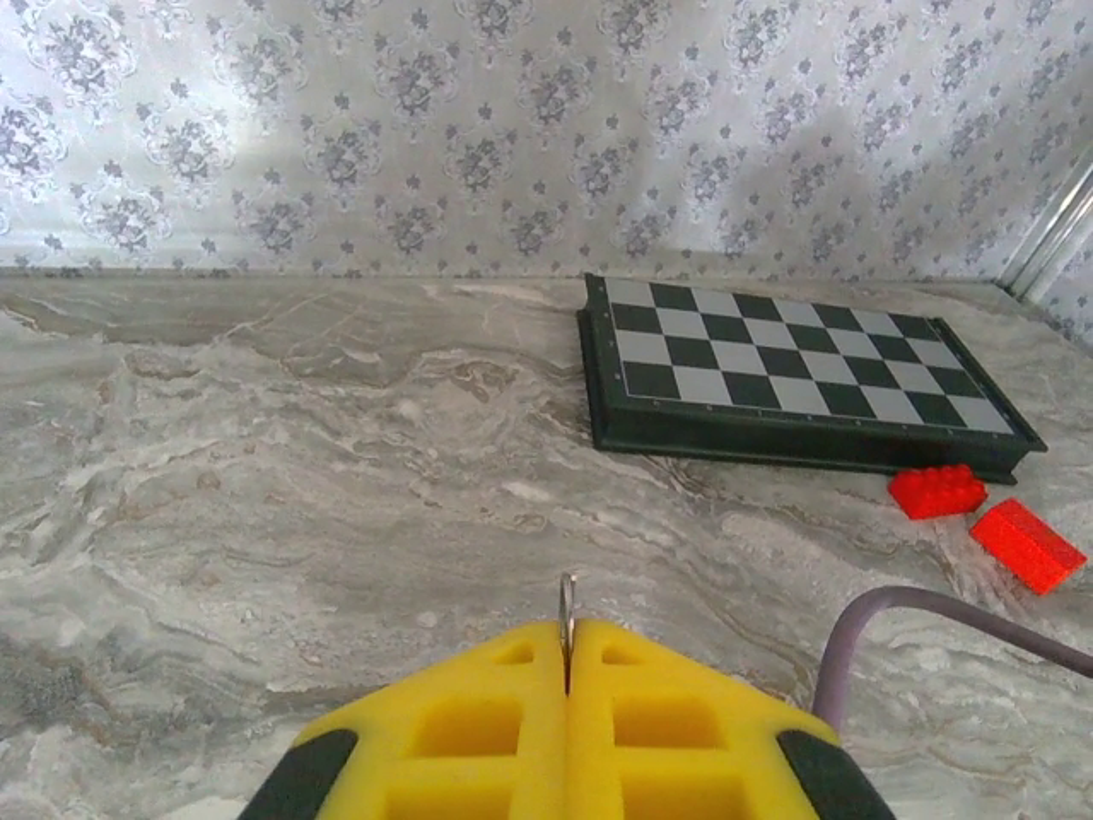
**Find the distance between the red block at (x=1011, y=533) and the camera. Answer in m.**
0.466 m from the camera.

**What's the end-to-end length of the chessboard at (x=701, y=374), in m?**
I'd guess 0.360 m.

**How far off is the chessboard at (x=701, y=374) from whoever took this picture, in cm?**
About 51.5 cm from the camera.

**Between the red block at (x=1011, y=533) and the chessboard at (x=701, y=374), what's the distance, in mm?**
The distance is about 243 mm.

